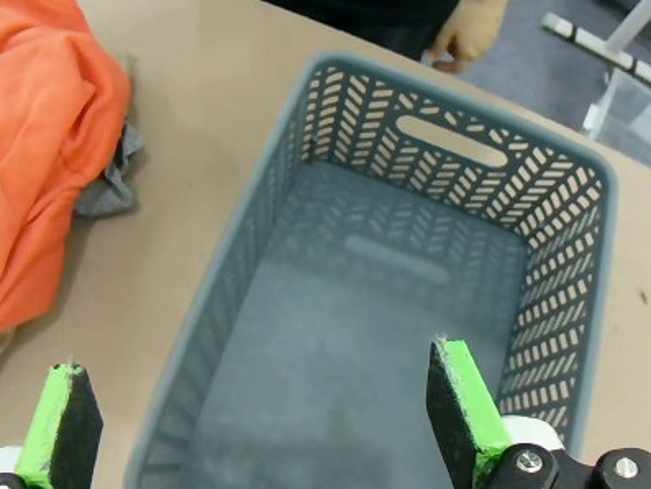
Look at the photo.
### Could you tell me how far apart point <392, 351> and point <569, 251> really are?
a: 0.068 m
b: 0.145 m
b

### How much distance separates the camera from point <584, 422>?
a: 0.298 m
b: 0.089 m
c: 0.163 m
a

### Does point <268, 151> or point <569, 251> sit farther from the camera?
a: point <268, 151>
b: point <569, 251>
b

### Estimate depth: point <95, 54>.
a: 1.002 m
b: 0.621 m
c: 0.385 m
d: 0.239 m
c

